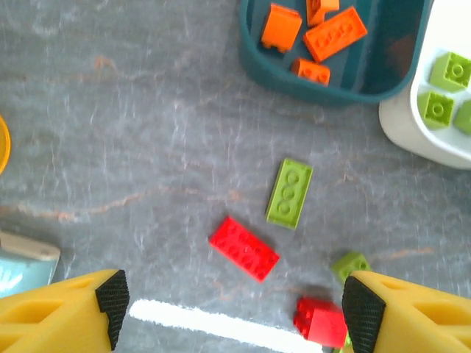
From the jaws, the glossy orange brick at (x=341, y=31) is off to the right as seen in the photo.
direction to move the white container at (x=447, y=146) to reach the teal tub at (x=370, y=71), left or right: left
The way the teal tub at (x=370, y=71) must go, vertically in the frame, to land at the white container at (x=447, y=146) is down.
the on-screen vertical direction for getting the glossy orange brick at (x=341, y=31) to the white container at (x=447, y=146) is down
